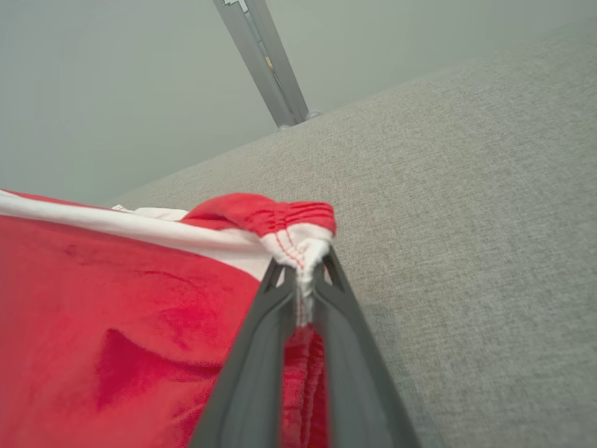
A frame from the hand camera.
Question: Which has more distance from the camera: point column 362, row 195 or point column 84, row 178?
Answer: Point column 84, row 178.

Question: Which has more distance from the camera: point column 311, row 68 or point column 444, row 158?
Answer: Point column 311, row 68.

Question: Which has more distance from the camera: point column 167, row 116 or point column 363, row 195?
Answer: Point column 167, row 116.

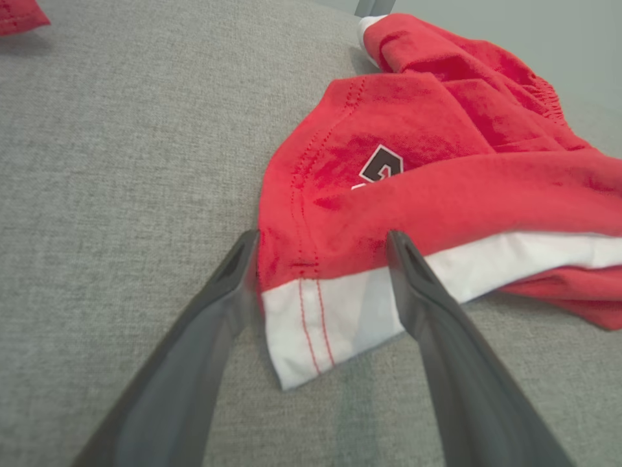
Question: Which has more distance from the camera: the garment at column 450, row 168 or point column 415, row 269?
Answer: The garment at column 450, row 168.

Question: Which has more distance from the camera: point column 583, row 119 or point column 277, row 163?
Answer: Point column 583, row 119.

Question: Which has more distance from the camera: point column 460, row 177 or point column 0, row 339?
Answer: Point column 460, row 177.

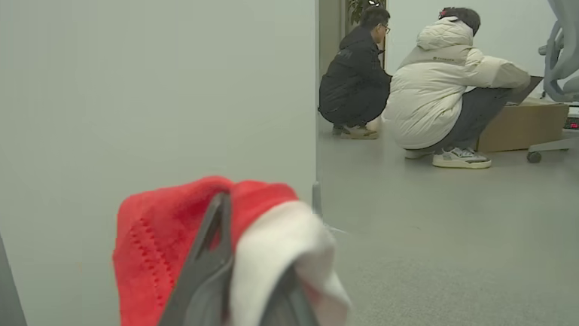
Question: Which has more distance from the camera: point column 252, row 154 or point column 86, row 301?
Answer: Point column 252, row 154.

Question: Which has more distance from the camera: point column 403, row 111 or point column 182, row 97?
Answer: Point column 403, row 111.

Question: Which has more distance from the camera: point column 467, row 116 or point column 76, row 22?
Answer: Point column 467, row 116.

